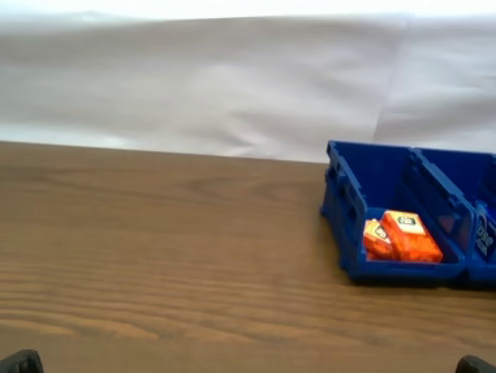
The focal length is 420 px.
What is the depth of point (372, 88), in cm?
54.5
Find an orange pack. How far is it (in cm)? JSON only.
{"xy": [414, 247], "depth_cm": 37.8}
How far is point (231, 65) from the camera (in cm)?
53.2
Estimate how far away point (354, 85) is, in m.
0.544
